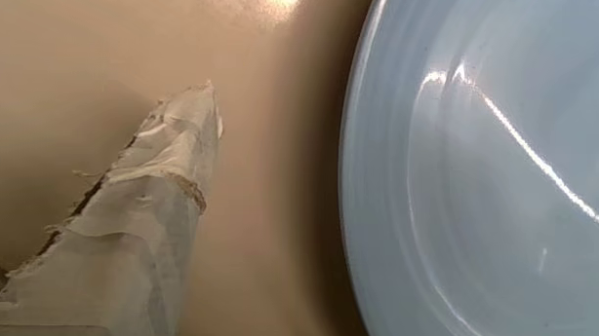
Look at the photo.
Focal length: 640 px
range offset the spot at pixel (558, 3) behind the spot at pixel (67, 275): 9.4 cm.
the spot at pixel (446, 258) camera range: 18.1 cm.
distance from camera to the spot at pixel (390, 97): 16.3 cm.
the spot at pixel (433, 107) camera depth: 17.2 cm.
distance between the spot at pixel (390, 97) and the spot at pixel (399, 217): 3.3 cm.
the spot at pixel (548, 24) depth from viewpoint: 17.9 cm.
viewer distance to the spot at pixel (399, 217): 17.0 cm.
